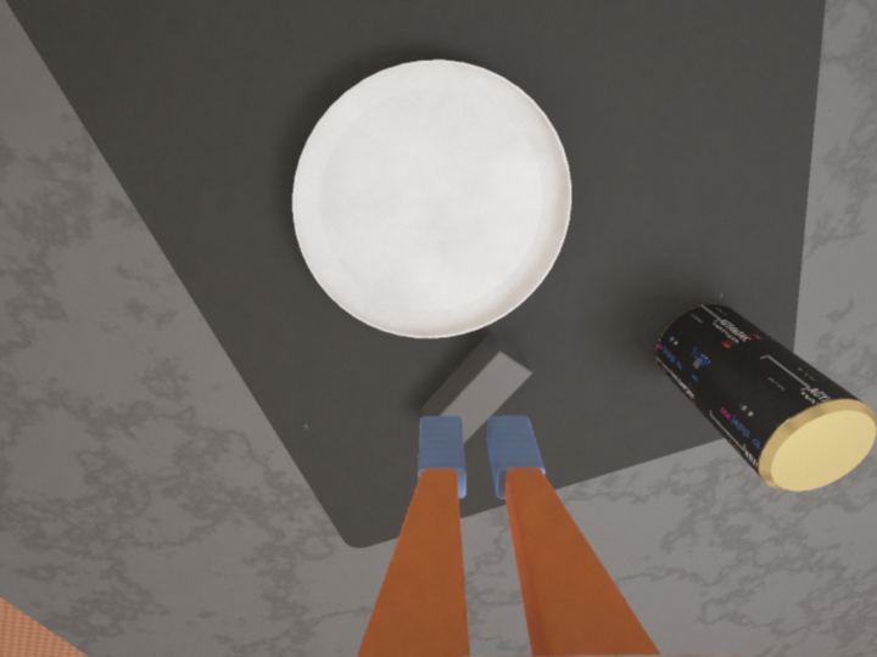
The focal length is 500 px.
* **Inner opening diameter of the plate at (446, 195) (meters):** 0.159 m
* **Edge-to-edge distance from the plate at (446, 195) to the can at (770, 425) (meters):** 0.114 m
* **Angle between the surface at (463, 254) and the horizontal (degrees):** 0°
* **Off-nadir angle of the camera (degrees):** 30°
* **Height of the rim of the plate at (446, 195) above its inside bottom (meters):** 0.014 m
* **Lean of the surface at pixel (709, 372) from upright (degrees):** 0°
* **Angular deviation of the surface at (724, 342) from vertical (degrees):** 0°
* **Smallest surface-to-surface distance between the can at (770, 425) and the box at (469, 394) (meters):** 0.102 m
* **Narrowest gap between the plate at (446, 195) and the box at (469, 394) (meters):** 0.017 m
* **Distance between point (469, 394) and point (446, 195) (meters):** 0.134 m
